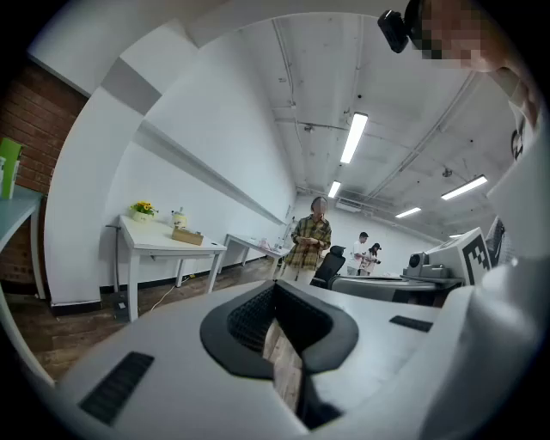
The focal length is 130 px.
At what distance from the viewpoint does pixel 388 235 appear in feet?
13.056

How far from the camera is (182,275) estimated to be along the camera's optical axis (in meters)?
1.413

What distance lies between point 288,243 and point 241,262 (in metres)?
2.621

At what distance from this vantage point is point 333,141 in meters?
2.360

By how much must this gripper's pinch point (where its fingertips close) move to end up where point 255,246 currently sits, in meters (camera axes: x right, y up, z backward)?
(-0.287, -0.356, -1.807)

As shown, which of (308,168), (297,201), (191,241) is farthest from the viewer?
(297,201)

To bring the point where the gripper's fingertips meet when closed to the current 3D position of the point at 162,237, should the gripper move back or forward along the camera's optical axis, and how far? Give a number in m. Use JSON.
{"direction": "forward", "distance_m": 0.609}

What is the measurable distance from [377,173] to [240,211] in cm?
347.6

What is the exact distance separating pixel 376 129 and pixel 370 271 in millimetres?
3329

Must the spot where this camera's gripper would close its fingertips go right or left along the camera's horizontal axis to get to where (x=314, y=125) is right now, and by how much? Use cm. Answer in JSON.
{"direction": "right", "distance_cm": 67.2}

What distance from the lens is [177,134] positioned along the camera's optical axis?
79.7 cm

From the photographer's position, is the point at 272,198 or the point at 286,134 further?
the point at 272,198

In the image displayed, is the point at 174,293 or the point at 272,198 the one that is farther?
the point at 272,198

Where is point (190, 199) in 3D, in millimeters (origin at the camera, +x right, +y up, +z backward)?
(-930, 215, -1288)

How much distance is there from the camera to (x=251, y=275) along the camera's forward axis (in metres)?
2.484

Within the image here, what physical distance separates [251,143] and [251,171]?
1.363 ft

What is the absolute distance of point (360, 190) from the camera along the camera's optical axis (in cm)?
380.9

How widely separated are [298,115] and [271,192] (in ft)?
5.377

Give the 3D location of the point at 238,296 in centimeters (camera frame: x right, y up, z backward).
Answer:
(-2.5, -5.3, -8.0)

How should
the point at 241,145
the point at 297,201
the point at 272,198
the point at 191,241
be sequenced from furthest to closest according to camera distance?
the point at 297,201 → the point at 272,198 → the point at 241,145 → the point at 191,241

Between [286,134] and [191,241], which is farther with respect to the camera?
[286,134]

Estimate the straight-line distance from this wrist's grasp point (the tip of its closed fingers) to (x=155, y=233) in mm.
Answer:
1043

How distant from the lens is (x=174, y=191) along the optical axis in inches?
42.52

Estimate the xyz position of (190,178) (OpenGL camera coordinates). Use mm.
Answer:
(-889, 434, -1205)

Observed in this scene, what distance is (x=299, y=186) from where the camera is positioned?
4774mm

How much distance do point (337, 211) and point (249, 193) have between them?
3873 millimetres

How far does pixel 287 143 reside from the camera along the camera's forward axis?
8.893 feet
